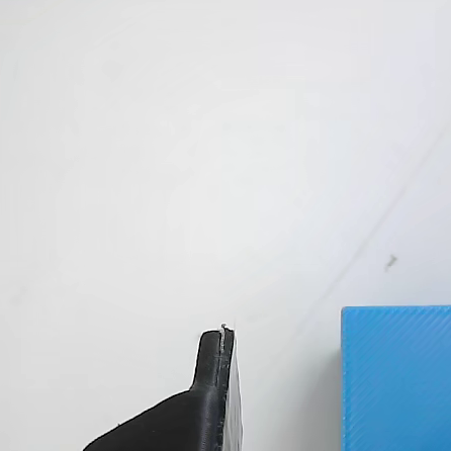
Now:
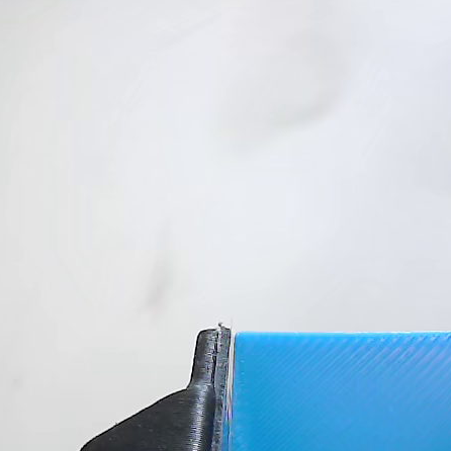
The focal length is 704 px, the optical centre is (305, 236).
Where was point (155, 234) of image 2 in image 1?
out of view
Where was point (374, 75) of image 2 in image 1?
out of view
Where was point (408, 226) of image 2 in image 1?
out of view
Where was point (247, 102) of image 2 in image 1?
out of view
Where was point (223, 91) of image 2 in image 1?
out of view
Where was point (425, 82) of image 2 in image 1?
out of view
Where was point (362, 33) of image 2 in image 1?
out of view
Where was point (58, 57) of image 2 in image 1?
out of view
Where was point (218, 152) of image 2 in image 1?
out of view
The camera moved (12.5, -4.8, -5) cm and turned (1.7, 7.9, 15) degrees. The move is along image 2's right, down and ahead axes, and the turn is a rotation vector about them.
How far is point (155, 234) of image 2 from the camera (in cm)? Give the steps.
Same point in image 1: out of view, so can't triangulate
Estimated depth ≈ 26.8 cm
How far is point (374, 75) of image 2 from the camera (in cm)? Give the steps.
Same point in image 1: out of view, so can't triangulate
Estimated depth ≈ 29.4 cm
